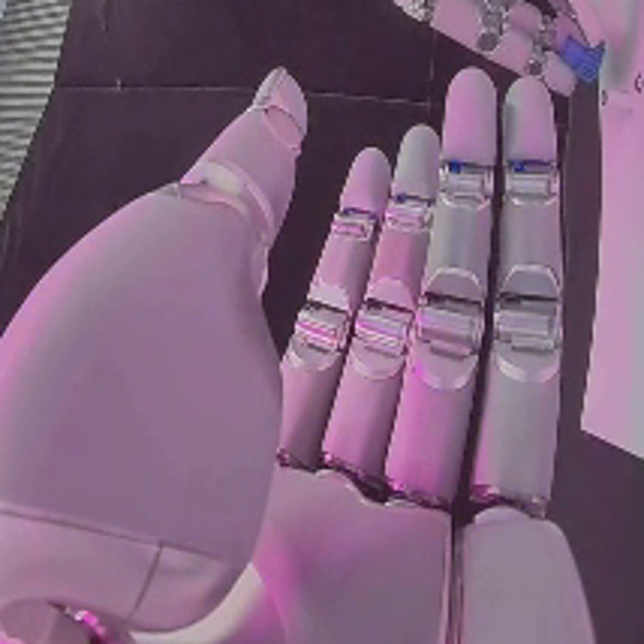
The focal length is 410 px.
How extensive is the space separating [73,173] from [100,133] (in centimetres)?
10.4

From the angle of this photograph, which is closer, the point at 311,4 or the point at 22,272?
the point at 311,4

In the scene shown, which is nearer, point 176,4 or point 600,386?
point 600,386

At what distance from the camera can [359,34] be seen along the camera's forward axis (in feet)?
2.094

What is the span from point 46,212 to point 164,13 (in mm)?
476

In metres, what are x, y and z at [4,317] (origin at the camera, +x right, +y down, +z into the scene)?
(-0.804, 0.021, 0.854)

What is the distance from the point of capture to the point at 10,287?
854mm

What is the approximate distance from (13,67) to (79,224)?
57.4cm

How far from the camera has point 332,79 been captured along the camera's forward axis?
2.138 feet

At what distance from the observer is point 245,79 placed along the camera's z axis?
0.691 metres

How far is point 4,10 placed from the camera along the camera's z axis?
92.3cm

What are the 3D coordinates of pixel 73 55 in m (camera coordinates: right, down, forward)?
(-0.615, -0.528, 0.811)

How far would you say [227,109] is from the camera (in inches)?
27.66

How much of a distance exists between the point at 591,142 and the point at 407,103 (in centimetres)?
43.3

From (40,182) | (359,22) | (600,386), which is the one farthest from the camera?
(40,182)

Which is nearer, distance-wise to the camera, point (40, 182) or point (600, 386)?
point (600, 386)

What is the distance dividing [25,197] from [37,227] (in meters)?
0.097

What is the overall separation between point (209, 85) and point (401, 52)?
1.197 feet

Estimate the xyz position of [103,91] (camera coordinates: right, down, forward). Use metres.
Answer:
(-0.489, -0.412, 0.779)

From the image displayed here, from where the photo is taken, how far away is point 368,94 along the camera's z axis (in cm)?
63.8

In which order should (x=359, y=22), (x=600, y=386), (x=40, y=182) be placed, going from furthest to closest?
(x=40, y=182)
(x=359, y=22)
(x=600, y=386)

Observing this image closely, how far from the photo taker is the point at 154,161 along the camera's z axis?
740 mm

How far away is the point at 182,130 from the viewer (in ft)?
2.374
